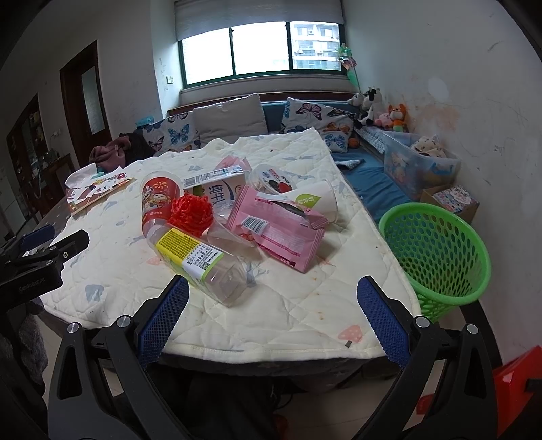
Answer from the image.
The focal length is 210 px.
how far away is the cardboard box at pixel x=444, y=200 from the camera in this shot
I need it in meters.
0.72 m.
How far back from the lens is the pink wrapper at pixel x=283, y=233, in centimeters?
25 cm.
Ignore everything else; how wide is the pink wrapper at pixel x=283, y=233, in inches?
3 in.
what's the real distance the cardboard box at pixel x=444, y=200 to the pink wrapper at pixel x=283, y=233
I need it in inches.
36 in.
